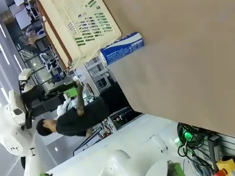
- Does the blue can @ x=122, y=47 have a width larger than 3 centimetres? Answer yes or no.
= yes
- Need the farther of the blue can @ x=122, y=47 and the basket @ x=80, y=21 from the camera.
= basket
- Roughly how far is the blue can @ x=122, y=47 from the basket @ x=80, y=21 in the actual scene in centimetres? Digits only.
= 20.9
